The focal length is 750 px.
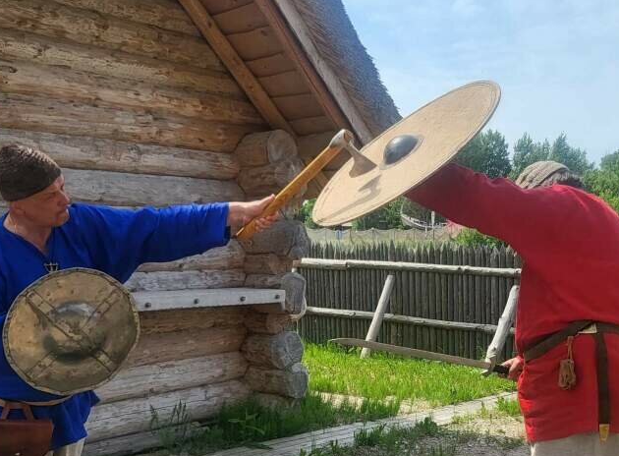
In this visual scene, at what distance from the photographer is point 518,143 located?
6701 centimetres

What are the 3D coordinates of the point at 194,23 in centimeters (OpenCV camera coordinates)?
(-84, -150, 552)

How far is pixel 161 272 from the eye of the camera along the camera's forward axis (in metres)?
5.47

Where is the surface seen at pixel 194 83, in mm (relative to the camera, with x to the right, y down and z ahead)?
(-856, -1076, 5591)

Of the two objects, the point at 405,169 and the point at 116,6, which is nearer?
the point at 405,169

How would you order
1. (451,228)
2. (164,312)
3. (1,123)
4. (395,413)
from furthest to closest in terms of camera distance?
(451,228) → (395,413) → (164,312) → (1,123)

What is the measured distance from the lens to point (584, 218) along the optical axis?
2.36 metres

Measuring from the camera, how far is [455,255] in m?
10.1

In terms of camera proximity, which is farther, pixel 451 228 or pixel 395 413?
pixel 451 228

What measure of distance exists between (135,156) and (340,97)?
1.51m

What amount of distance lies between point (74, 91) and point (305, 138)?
183 cm

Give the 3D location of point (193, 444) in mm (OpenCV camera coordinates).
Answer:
(-852, 1588, 5480)

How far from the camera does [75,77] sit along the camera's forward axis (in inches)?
195

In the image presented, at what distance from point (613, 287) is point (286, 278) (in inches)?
146

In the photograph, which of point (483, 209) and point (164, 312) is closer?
point (483, 209)

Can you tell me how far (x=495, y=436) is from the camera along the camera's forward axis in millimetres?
6068

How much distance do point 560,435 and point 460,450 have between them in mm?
3465

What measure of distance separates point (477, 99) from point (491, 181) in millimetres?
313

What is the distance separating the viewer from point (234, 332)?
605cm

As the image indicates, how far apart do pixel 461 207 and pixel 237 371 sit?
407cm

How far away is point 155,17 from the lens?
17.5 feet

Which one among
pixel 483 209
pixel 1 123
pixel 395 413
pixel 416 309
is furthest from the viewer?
pixel 416 309

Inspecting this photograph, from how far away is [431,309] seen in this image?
10176 mm
